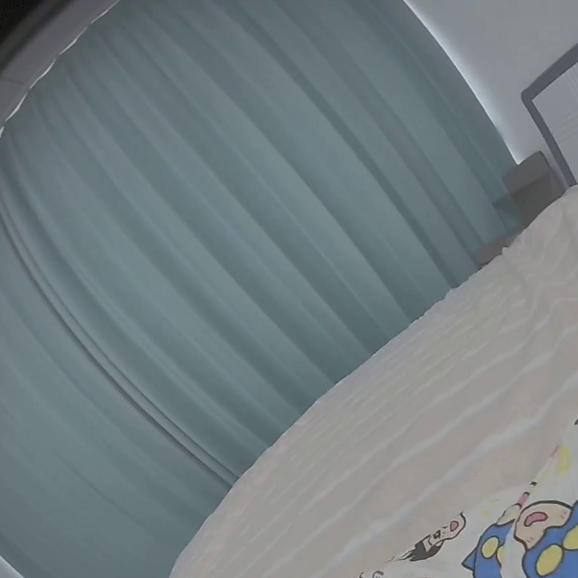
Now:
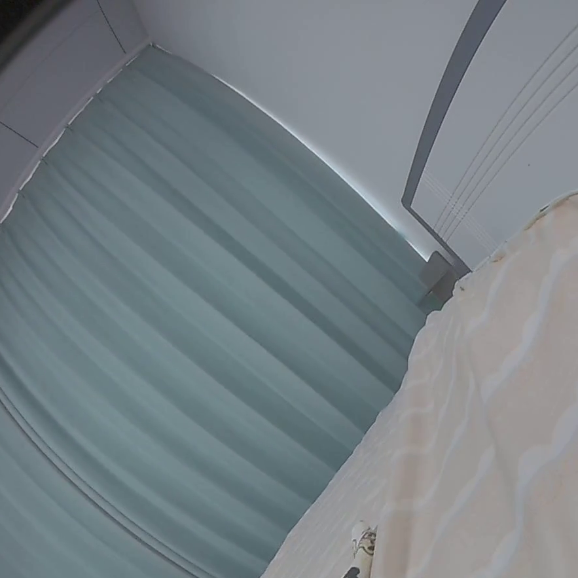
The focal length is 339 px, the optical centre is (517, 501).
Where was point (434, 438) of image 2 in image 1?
out of view
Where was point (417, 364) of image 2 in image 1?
out of view
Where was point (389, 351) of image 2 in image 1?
[455, 246]
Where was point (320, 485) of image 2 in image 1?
[349, 369]
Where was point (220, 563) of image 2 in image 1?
[217, 440]
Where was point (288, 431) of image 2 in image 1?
[328, 302]
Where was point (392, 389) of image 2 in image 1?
[449, 285]
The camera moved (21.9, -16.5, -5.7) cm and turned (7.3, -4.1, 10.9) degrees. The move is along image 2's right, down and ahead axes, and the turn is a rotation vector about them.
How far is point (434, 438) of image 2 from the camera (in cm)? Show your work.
Same point in image 1: out of view, so can't triangulate
Depth ≈ 36.1 cm
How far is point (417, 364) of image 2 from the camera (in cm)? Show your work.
Same point in image 1: out of view, so can't triangulate
Depth ≈ 50.8 cm
